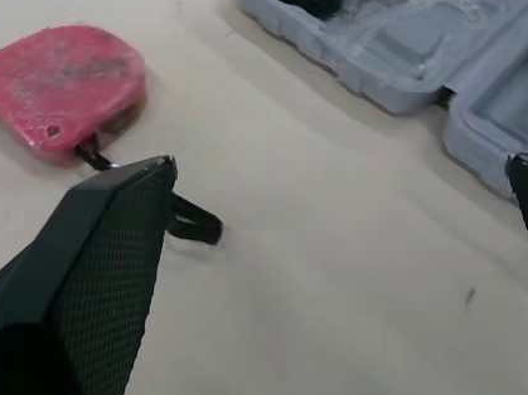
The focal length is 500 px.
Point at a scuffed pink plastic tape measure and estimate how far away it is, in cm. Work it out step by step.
Location: (48, 86)
Edges: (8, 45), (123, 130)
Span in pixels = √((123 − 8)² + (130 − 45)²) = 143 px
Real span ≈ 5.6 cm
Distance from the camera = focal length × real span / span in pixels = 500 × 5.6 / 143 = 19.6 cm
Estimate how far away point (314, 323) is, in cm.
15.9
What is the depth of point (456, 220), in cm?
18.8
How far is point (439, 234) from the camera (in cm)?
18.4
